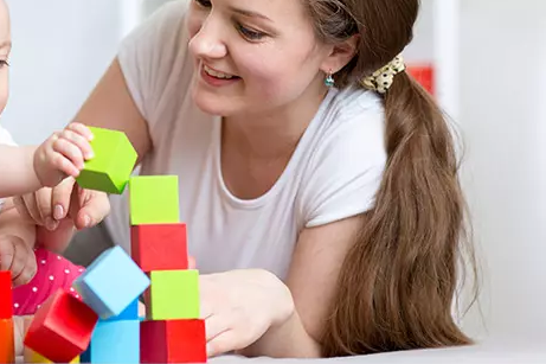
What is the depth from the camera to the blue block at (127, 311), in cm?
156.6
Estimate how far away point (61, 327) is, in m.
1.525
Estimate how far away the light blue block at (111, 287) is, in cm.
150.7
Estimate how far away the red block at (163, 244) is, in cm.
155.3
